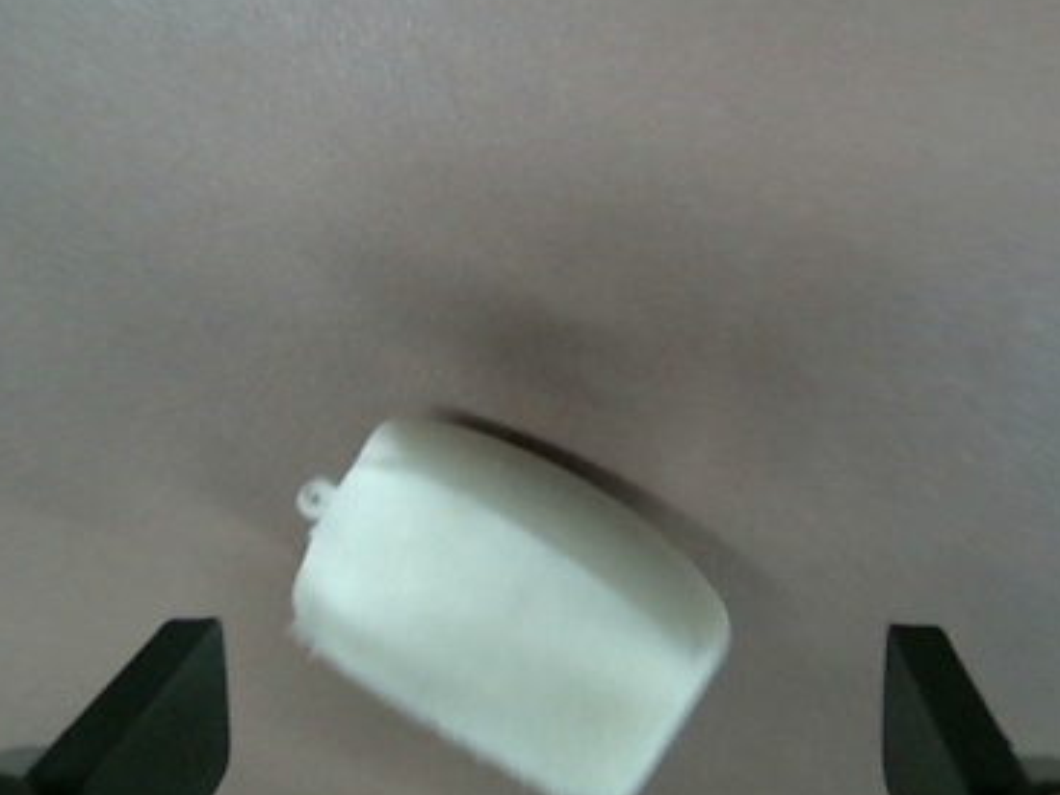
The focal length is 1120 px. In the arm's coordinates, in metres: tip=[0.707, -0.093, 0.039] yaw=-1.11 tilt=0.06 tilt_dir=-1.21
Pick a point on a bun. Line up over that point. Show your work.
Bun: at (515, 617)
Where the gripper would land: (554, 689)
Gap right in the picture ≈ -0.005 m
Gap up in the picture ≈ 0.010 m
Picture right, in the arm's axes = (cos(yaw), sin(yaw)) = (cos(-1.11), sin(-1.11)) = (0.445, -0.896)
Picture up, in the arm's axes = (-sin(yaw), cos(yaw)) = (0.896, 0.445)
Move = gap right × picture right + gap up × picture up = -0.005 × (0.445, -0.896) + 0.010 × (0.896, 0.445) = (0.007, 0.009) m
New position = tip + move = (0.707, -0.093) + (0.007, 0.009) = (0.714, -0.084) m
Distance to move = √(0.007² + 0.009²) = 0.011 m
Lined up to begin with (within 0.02 m)? 0.011 < 0.02, so yes
